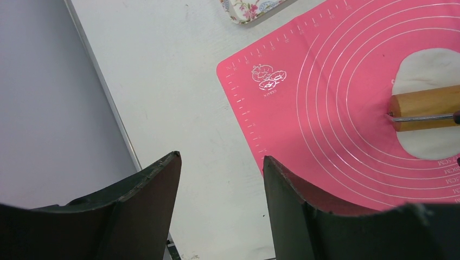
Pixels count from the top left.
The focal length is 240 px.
Q: Would pushing the wooden rolling pin seen at x=436, y=101 toward the gripper mean moving it leftward in the camera's view? Return JSON.
A: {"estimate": "yes"}
Q: Of right or left, which half of the picture contains the wooden rolling pin seen at x=436, y=101? Return JSON.
A: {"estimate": "right"}
